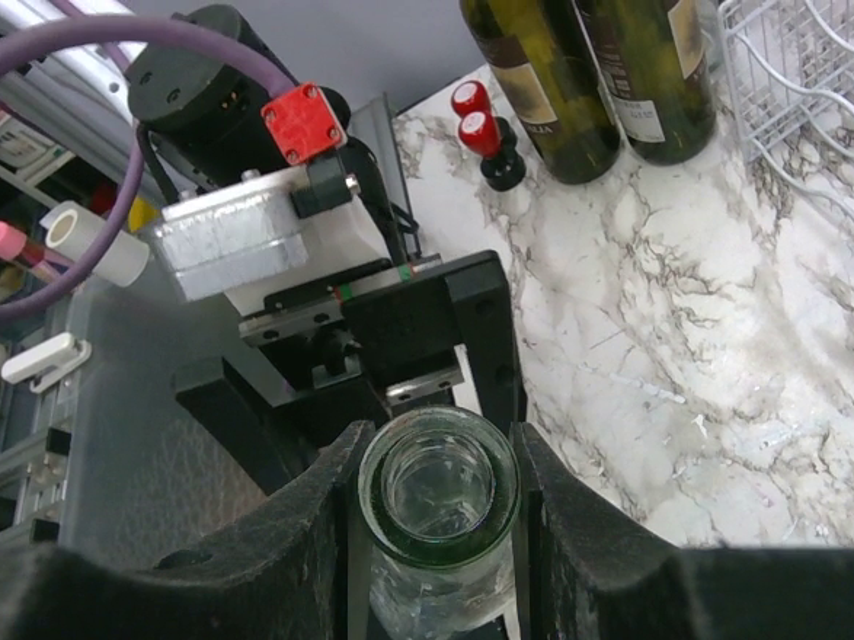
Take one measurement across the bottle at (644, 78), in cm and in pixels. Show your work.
Real span ≈ 7.2 cm
Edges: (607, 85), (705, 67)
Apparent span = √((705 − 607)² + (85 − 67)²) = 100 px
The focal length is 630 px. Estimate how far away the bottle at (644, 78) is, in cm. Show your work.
Distance = focal length × real span ÷ apparent span = 630 × 7.2 ÷ 100 = 45.4 cm
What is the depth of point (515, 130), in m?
0.644
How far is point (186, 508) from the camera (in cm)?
62.8
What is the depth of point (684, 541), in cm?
41.0
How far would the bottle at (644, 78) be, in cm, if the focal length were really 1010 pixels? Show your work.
Distance = focal length × real span ÷ apparent span = 1010 × 7.2 ÷ 100 = 72.7 cm
